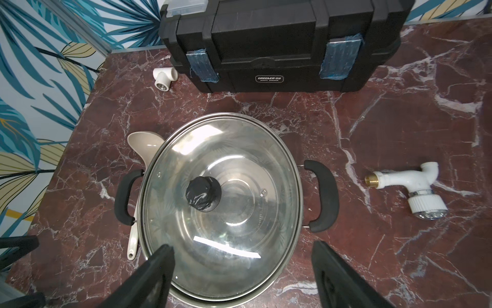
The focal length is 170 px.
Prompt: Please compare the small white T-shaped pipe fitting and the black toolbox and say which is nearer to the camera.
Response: the black toolbox

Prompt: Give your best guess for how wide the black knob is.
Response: 4.6 cm

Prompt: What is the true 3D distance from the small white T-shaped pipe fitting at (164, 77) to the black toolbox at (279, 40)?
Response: 34.9 cm

